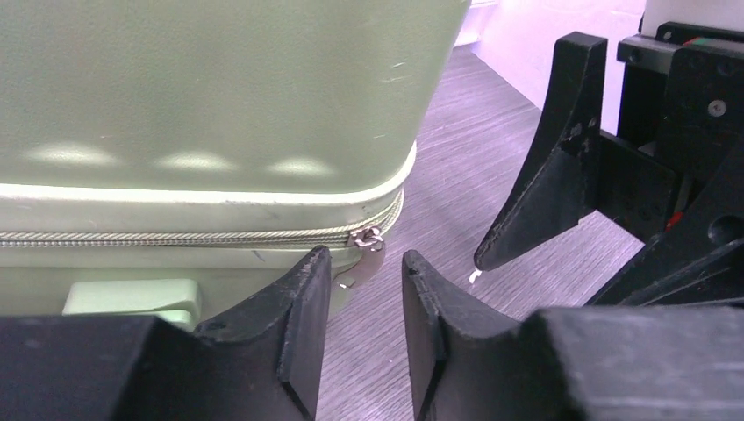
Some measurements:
Centering the tool tip on the luggage calls for a sideways translation of 4 cm left.
Measured from the camera, the luggage is 10 cm away.
